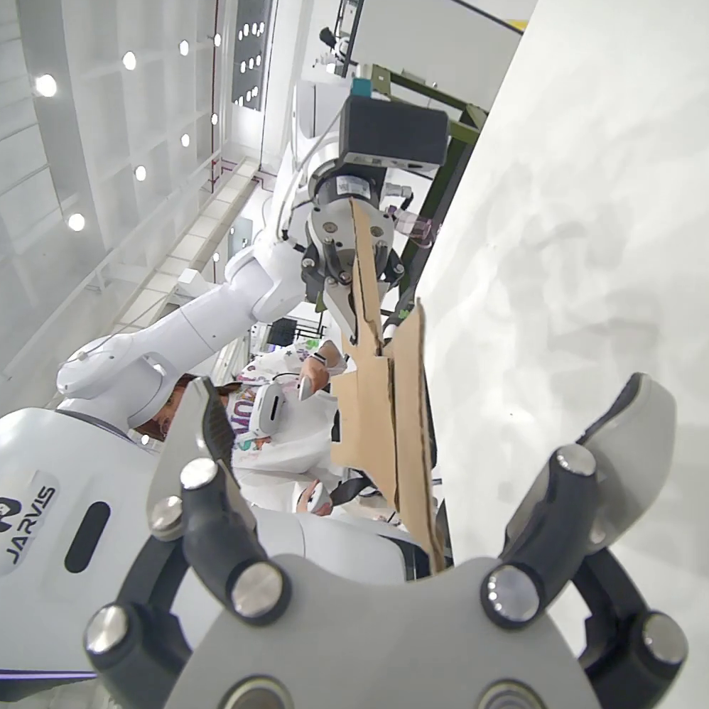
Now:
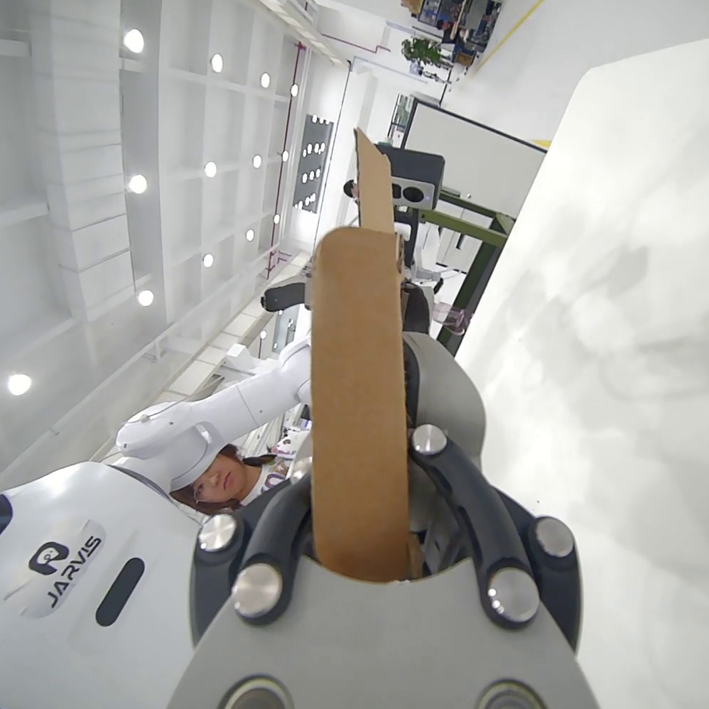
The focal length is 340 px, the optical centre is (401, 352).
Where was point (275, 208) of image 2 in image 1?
[212, 106]
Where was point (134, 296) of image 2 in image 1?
[63, 221]
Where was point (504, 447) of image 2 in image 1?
[478, 363]
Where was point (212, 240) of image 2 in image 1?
[142, 148]
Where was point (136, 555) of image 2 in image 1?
[99, 499]
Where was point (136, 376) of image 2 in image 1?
[82, 310]
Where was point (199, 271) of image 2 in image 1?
[132, 186]
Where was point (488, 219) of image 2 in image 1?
[457, 111]
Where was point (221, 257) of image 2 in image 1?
[155, 169]
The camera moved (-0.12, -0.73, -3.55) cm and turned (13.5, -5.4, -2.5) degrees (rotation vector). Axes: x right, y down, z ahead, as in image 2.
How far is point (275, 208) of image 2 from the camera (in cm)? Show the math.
Match in image 1: (212, 106)
Lens distortion: too large to triangulate
Estimated depth ≈ 677.7 cm
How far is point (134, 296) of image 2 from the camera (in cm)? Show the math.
Match in image 1: (63, 221)
Lens distortion: too large to triangulate
Estimated depth ≈ 455.0 cm
